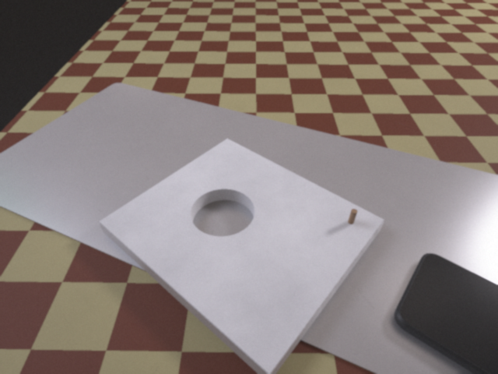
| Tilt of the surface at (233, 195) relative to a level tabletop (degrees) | 90° |
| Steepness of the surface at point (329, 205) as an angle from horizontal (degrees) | 0° |
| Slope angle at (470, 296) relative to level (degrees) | 0° |
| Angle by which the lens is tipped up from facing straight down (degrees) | 47° |
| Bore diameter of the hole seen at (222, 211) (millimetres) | 53 millimeters |
